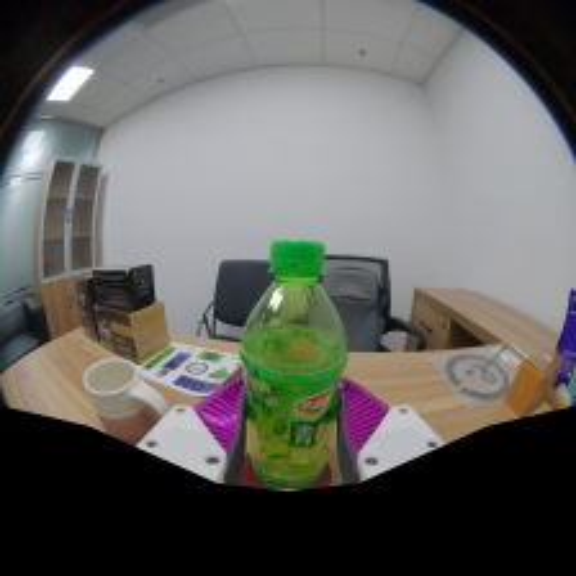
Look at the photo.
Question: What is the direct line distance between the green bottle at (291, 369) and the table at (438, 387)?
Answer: Approximately 32 centimetres.

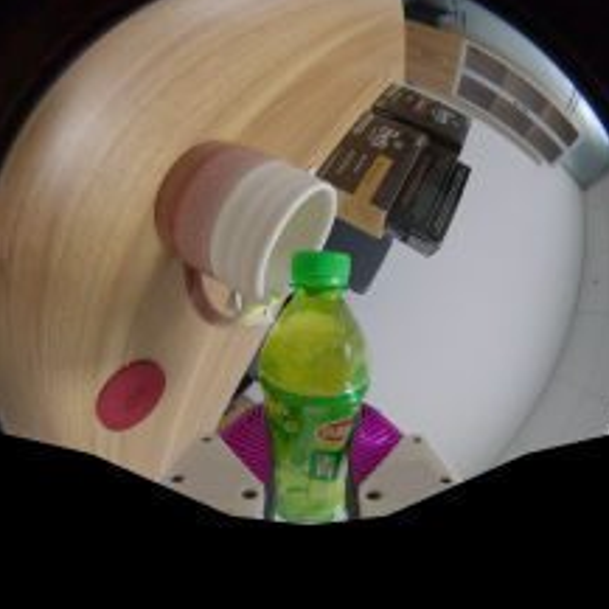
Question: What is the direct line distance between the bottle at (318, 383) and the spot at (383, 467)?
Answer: Approximately 4 centimetres.

